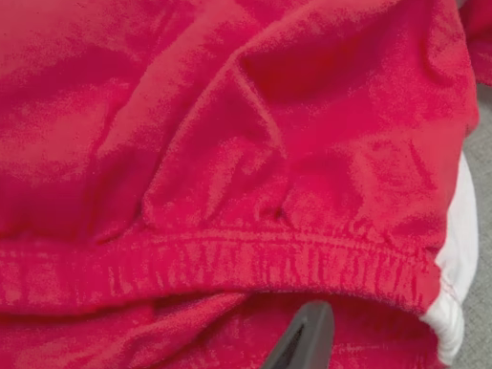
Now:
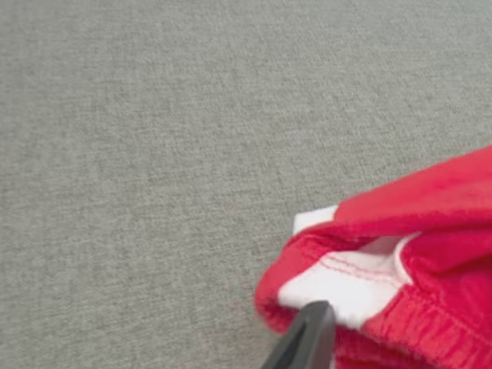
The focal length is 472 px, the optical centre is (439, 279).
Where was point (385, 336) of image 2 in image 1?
moved
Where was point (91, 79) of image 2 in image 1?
out of view
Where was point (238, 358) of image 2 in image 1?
out of view
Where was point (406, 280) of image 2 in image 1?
moved
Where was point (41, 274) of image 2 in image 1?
out of view
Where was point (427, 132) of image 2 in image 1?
out of view
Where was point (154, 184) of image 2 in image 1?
out of view
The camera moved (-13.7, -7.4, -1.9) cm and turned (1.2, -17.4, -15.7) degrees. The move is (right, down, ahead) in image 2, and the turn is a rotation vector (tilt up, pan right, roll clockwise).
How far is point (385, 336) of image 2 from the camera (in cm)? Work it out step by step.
Same point in image 1: it moved, so can't triangulate
Depth by eye ≈ 11.1 cm
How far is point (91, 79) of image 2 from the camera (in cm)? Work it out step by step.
Same point in image 1: out of view, so can't triangulate
Depth by eye ≈ 18.0 cm
